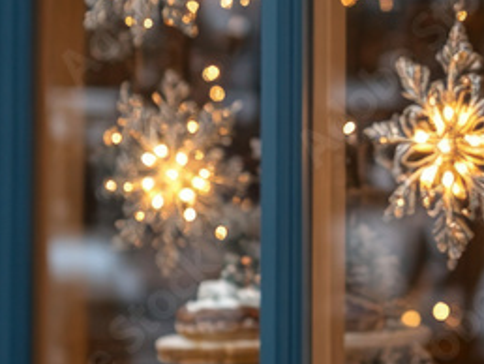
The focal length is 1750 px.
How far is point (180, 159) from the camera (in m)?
3.253
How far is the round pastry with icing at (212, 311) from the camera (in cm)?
299.8
